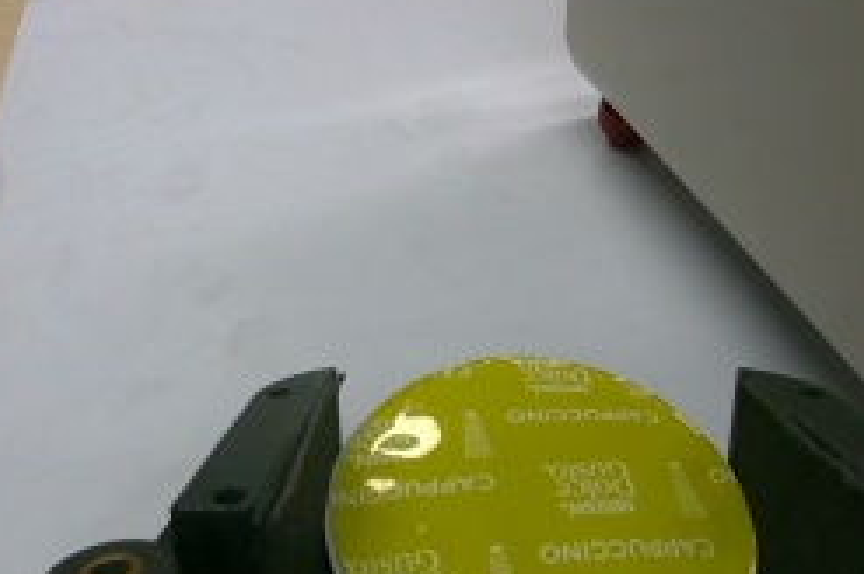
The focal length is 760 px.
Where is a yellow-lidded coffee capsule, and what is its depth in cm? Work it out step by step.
Pixel: (540, 533)
Opposite edges: (330, 539), (753, 539)
Span in the image = 753 − 330 = 423 px
True span ≈ 4.8 cm
Distance from the camera = focal length × true span / span in the image = 760 × 4.8 / 423 = 8.6 cm
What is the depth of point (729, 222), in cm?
15.5
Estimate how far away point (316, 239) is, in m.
0.19
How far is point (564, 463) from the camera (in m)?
0.09
